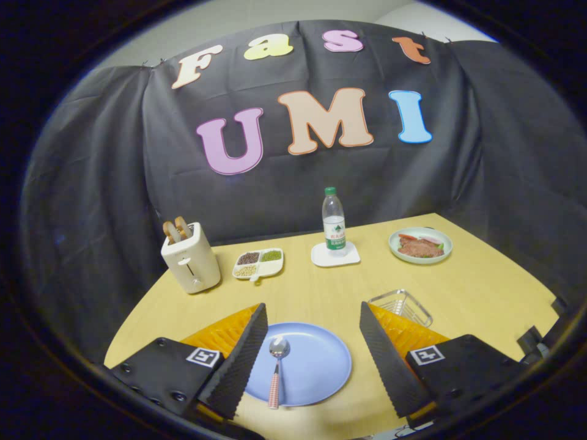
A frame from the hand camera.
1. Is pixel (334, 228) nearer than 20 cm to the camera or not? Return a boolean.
false
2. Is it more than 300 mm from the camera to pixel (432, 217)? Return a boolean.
true
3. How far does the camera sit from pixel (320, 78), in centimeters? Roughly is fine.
60
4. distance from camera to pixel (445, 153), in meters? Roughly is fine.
0.65
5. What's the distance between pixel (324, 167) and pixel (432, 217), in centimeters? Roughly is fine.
52
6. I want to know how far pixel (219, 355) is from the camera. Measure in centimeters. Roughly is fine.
6
